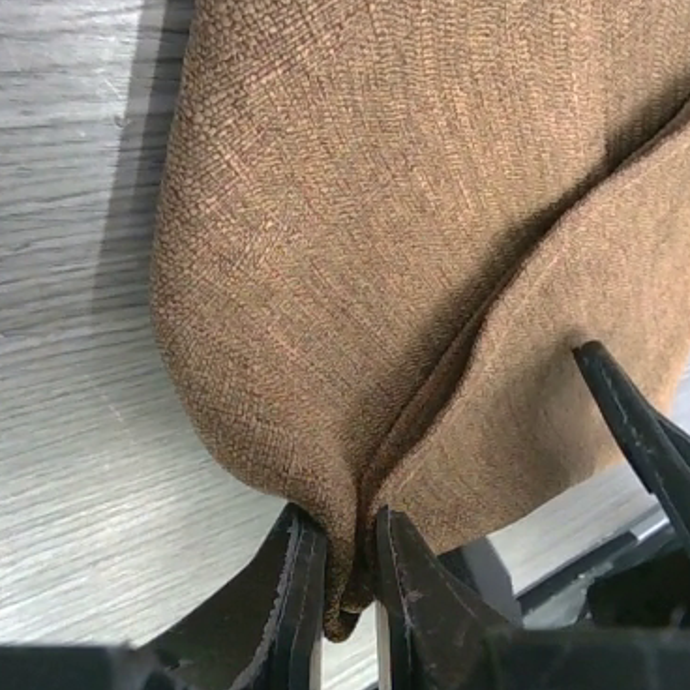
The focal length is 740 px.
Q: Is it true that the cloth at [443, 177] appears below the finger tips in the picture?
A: no
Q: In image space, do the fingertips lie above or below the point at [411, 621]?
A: above
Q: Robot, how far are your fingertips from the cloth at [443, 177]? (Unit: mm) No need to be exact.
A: 71
